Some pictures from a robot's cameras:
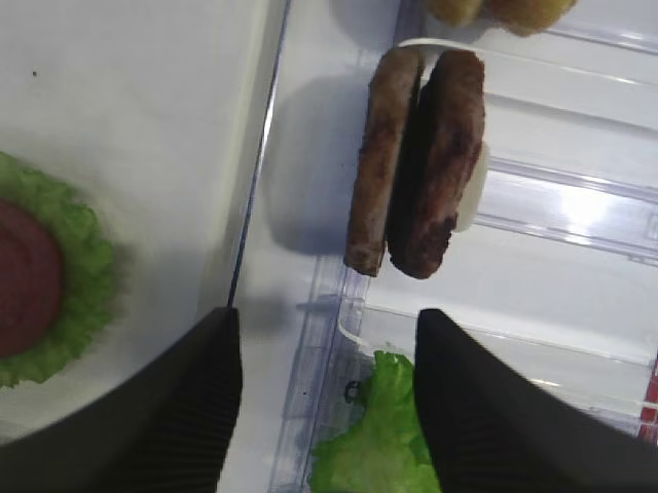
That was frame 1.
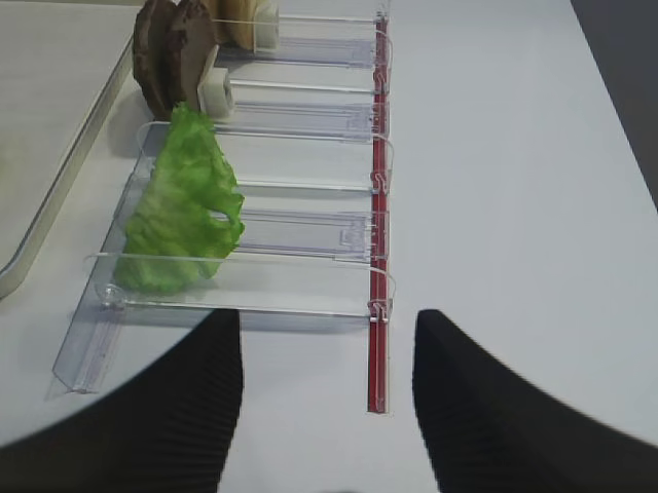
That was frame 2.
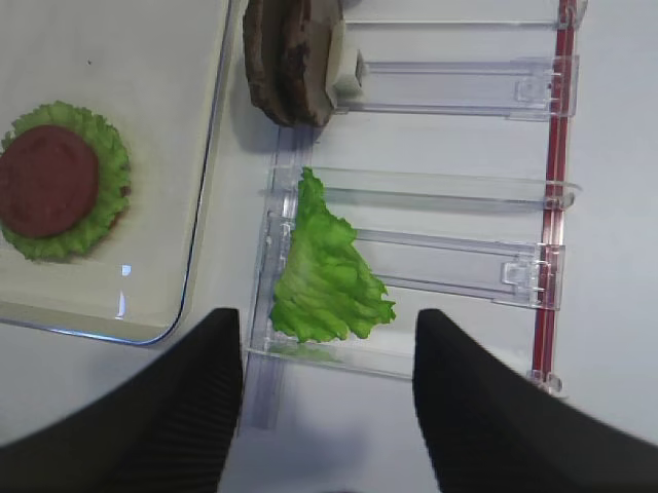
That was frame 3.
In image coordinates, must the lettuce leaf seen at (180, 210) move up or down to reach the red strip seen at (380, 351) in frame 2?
Down.

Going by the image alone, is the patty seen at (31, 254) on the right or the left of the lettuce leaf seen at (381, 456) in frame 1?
Left.

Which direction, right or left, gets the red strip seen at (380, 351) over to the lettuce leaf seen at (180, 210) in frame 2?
Left.

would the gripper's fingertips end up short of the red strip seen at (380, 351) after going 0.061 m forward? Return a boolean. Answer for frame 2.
True

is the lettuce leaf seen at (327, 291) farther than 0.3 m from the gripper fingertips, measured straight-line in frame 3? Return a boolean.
False

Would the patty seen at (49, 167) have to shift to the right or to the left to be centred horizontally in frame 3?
Right.

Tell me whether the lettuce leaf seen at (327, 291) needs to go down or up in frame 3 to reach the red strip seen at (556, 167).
Up.

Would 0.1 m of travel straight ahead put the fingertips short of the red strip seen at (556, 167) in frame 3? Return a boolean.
True

